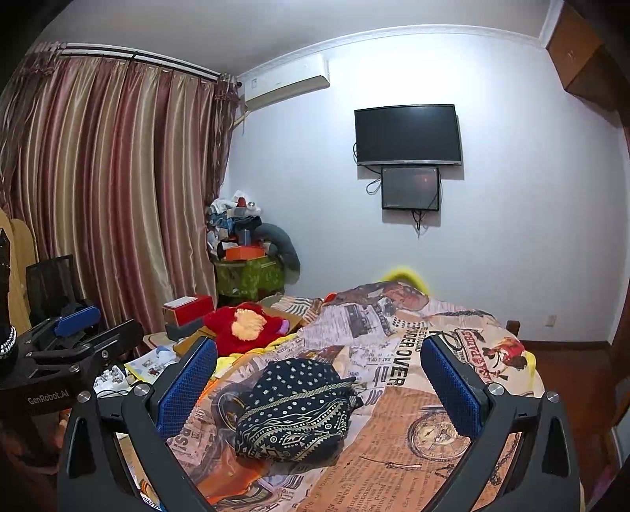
- Depth estimate for pixel (x=169, y=345), please.
- It's roughly 0.96 meters from the lens.
- Looking at this photo, is pixel (x=200, y=290) farther from the camera than pixel (x=437, y=73)? True or false?
- True.
- how far between pixel (x=200, y=290) and pixel (x=161, y=280)
- Roughly 0.35 meters in a straight line.
- Quick one: how much further out is pixel (x=161, y=280) than pixel (x=512, y=290)?
- Roughly 0.23 meters.
- is pixel (x=127, y=312) closer than 3 meters to the camera
True or false?
- True.
- Between pixel (x=449, y=210) and pixel (x=127, y=312), how far is it?
- The distance is about 2.27 meters.
- How far into the scene is pixel (x=449, y=210), counting from the camera?
- About 1.41 meters.
